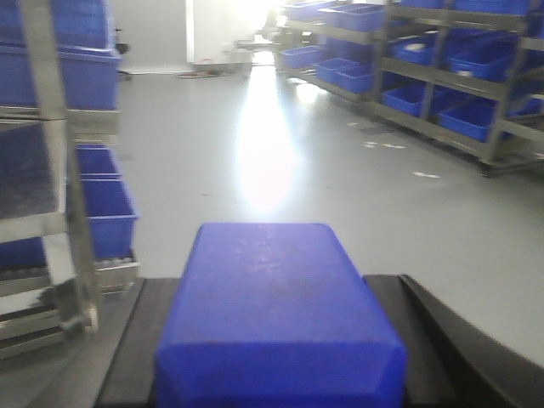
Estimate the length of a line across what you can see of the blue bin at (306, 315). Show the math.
Physical span ~ 4.1 cm
Opposite edges: (168, 315), (385, 315)
Span in pixels = 385 - 168 = 217 px
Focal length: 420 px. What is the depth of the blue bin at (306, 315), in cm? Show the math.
Distance from the camera = focal length * physical span / span in pixels = 420 * 4.1 / 217 = 7.9 cm
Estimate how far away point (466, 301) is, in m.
1.62
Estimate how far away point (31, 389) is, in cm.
122.9
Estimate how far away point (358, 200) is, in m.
2.38
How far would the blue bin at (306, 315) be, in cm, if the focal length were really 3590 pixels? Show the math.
Distance from the camera = focal length * physical span / span in pixels = 3590 * 4.1 / 217 = 67.8 cm
